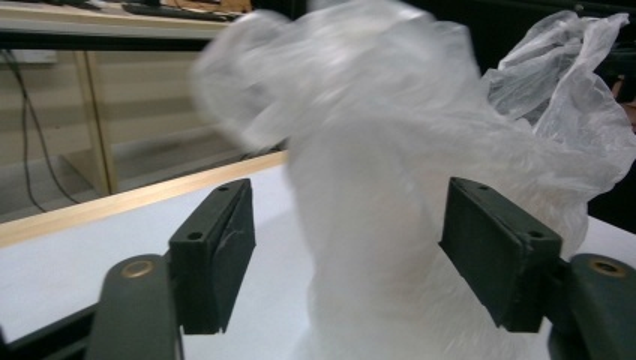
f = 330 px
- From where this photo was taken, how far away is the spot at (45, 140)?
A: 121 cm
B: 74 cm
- A: 121 cm
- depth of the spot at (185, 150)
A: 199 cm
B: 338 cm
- A: 199 cm
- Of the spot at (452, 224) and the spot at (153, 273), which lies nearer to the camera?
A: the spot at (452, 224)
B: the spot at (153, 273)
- B: the spot at (153, 273)
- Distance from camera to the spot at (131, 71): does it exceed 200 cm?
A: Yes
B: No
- B: No
